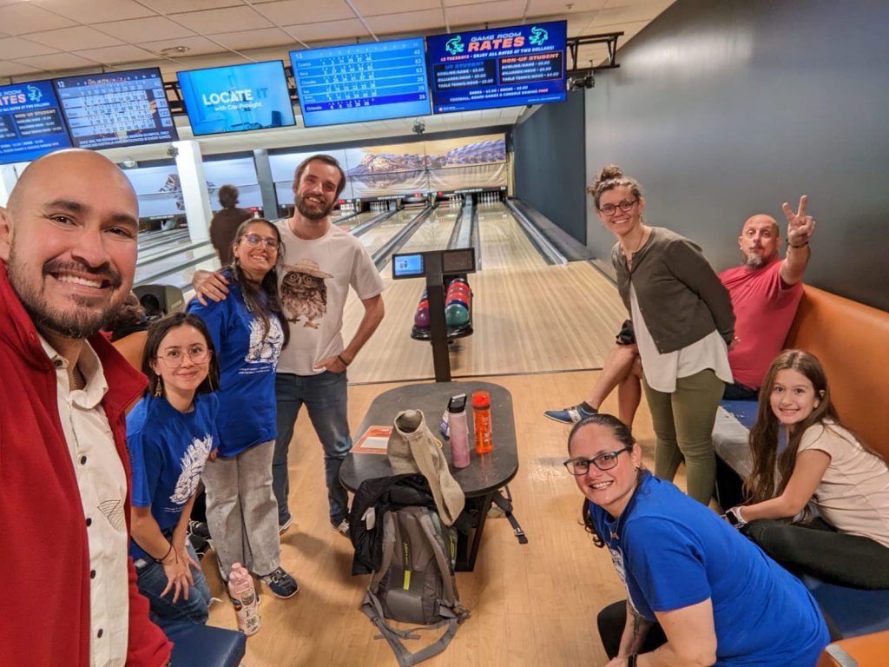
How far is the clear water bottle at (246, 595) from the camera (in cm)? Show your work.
Endpoints: (235, 563), (254, 634)
Actual size ≈ 25.1 cm
Size in pixels = √((254 - 235)² + (634 - 563)²) = 73 px
Focal length ≈ 530 px
Depth = focal length · actual size / size in pixels = 530 · 25.1 / 73 = 182.2 cm
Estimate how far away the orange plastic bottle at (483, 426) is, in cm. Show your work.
Endpoints: (480, 390), (484, 454)
Actual size ≈ 25.2 cm
Size in pixels = √((484 - 480)² + (454 - 390)²) = 64 px
Depth = focal length · actual size / size in pixels = 530 · 25.2 / 64 = 208.7 cm
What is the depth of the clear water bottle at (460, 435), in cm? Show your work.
Endpoints: (456, 394), (461, 468)
Actual size ≈ 28.0 cm
Size in pixels = √((461 - 456)² + (468 - 394)²) = 74 px
Depth = focal length · actual size / size in pixels = 530 · 28.0 / 74 = 200.5 cm
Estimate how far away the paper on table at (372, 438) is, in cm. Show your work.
Endpoints: (352, 448), (387, 448)
Actual size ≈ 14.4 cm
Size in pixels = 387 - 352 = 35 px
Depth = focal length · actual size / size in pixels = 530 · 14.4 / 35 = 218.1 cm
